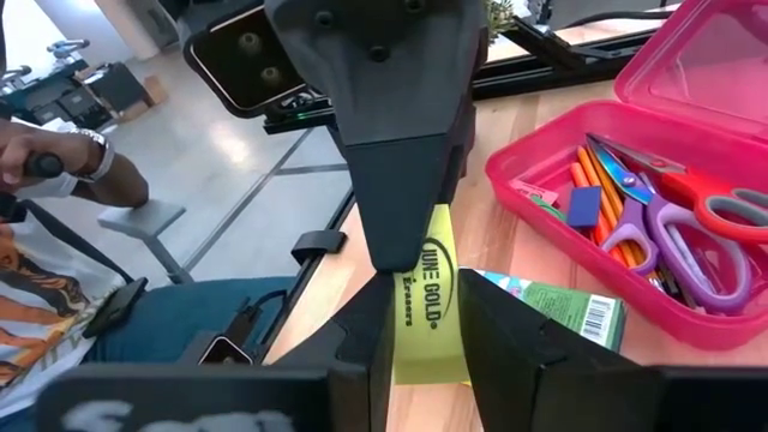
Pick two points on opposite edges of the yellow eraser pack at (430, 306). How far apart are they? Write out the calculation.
Actual span ~ 4.4 cm
Edge pixels: (430, 219), (430, 383)
Apparent span = 383 - 219 = 164 px
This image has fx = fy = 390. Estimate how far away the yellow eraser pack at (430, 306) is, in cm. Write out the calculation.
Distance = focal length * actual span / apparent span = 390 * 4.4 / 164 = 10.5 cm
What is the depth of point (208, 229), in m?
2.281
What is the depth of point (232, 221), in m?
2.252
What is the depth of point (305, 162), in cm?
248.9
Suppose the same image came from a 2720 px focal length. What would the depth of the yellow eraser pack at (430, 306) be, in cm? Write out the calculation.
Distance = focal length * actual span / apparent span = 2720 * 4.4 / 164 = 73.0 cm
